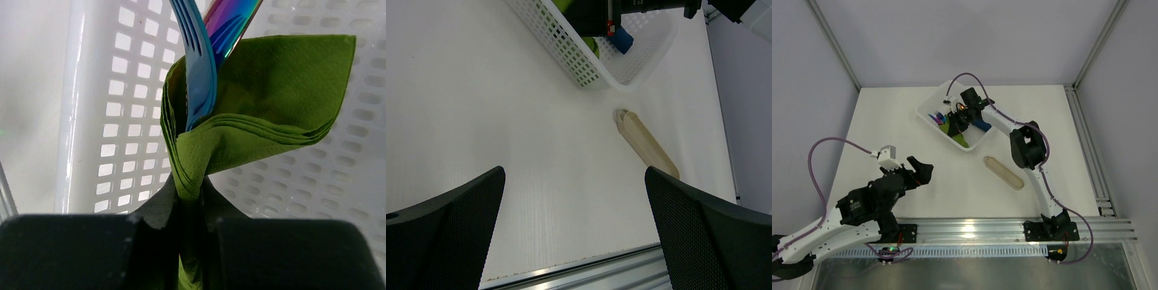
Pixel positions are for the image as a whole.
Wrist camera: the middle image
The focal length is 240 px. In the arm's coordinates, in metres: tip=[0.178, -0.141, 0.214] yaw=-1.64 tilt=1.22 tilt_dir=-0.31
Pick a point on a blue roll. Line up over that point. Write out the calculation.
Blue roll: at (622, 40)
Spot straight below the gripper: (493, 194)
Offset right in the image ≈ 0.213 m
Offset up in the image ≈ 0.307 m
Image right, in the arm's axes = (cos(yaw), sin(yaw)) = (cos(-1.64), sin(-1.64)) = (-0.069, -0.998)
Image up, in the arm's axes = (-sin(yaw), cos(yaw)) = (0.998, -0.069)
Move = offset right · image right + offset up · image up = 0.213 · (-0.069, -0.998) + 0.307 · (0.998, -0.069) = (0.292, -0.234) m
Target = tip + move = (0.178, -0.141) + (0.292, -0.234) = (0.470, -0.375) m
Distance to move = √(0.292² + (-0.234)²) = 0.374 m
Already lined up (within 0.02 m)? 0.374 ≥ 0.02, so no
